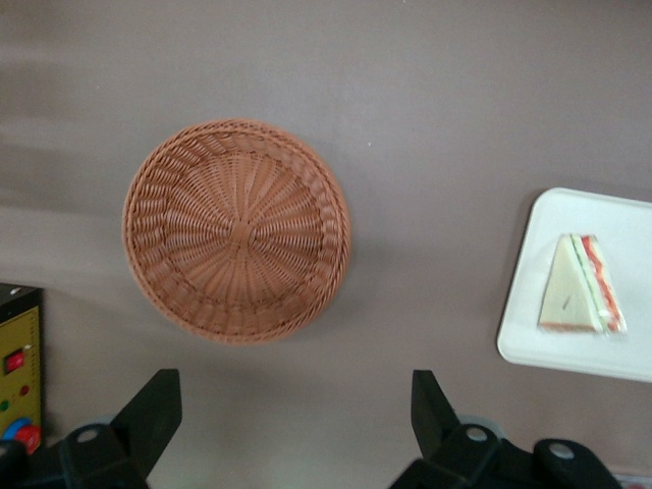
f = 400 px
Prompt: Check the distance from my fingertips to the basket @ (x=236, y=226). Give it in inches.
Response: 16.0 in

